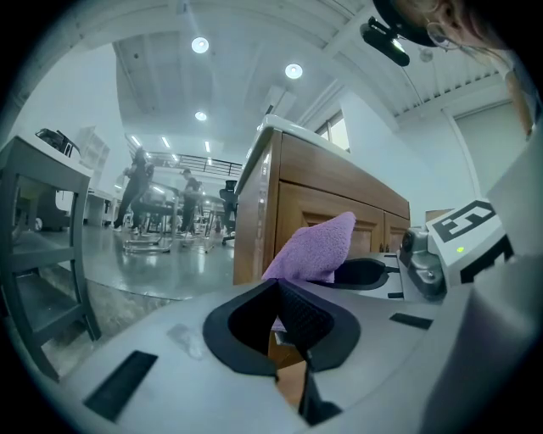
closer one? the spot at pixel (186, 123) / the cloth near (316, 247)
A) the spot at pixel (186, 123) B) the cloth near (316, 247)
B
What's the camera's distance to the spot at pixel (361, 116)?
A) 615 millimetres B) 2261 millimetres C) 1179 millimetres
B
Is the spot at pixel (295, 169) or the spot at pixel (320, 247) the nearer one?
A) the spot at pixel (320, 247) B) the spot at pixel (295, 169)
A
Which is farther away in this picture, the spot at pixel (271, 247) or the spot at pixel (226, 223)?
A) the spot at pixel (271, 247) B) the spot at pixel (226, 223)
B
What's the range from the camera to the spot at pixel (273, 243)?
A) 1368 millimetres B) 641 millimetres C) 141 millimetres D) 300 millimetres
C
